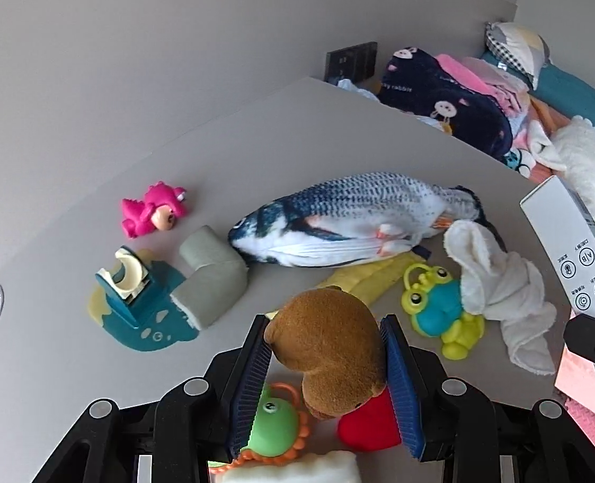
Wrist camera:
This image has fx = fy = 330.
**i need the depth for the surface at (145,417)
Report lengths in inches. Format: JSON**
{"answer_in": 2.8}

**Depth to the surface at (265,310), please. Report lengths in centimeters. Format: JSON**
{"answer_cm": 24.3}

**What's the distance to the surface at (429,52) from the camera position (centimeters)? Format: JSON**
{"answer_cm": 84.7}

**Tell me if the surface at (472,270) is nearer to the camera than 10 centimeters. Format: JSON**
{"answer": false}

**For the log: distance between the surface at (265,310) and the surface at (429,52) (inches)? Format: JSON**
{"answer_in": 38.9}

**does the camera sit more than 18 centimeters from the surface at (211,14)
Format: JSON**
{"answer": true}

